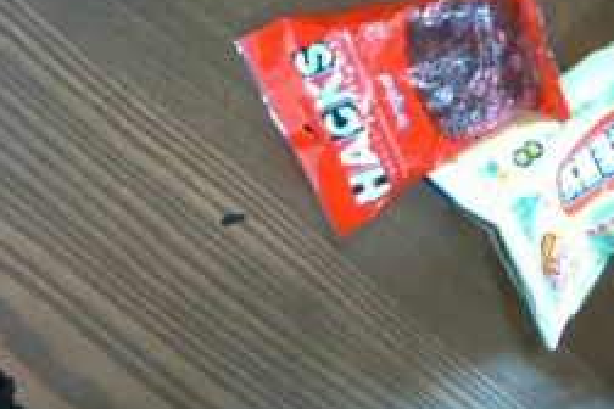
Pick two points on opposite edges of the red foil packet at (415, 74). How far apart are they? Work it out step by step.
Real span ≈ 15.4 cm
Endpoints: (288, 138), (539, 13)
Apparent span = √((539 − 288)² + (138 − 13)²) = 280 px
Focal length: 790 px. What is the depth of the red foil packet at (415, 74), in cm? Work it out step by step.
Depth = focal length × real span / apparent span = 790 × 15.4 / 280 = 43.5 cm
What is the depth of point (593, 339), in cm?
52.5
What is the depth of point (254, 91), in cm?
41.0
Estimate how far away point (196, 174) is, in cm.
40.1
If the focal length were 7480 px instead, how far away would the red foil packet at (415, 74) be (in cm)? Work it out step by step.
Depth = focal length × real span / apparent span = 7480 × 15.4 / 280 = 411.4 cm
